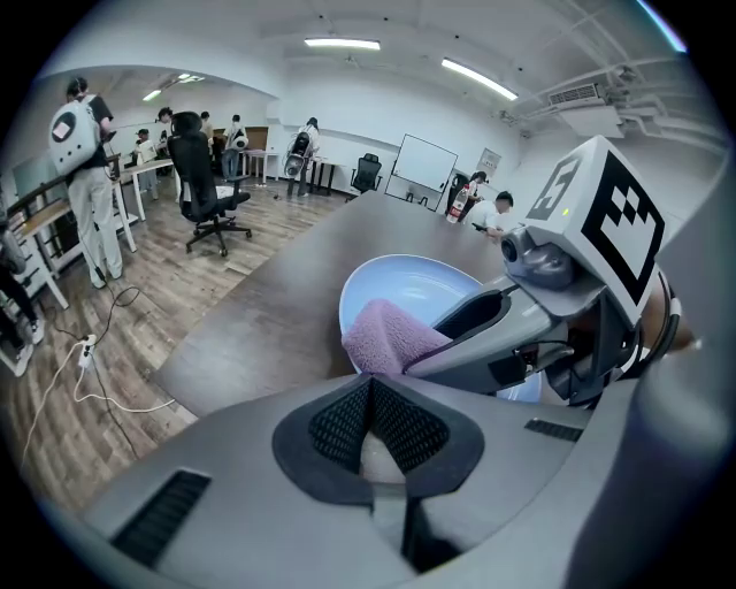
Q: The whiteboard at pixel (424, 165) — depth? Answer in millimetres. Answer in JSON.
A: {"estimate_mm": 3193}
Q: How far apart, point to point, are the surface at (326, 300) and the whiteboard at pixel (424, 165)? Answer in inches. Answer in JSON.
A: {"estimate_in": 166.7}
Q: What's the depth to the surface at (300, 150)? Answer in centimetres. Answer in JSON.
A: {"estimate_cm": 283.3}
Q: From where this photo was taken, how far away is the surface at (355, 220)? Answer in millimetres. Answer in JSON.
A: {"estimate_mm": 455}
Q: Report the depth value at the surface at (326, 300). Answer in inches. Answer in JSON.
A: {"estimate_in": 8.0}
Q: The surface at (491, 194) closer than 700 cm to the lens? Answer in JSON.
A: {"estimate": true}
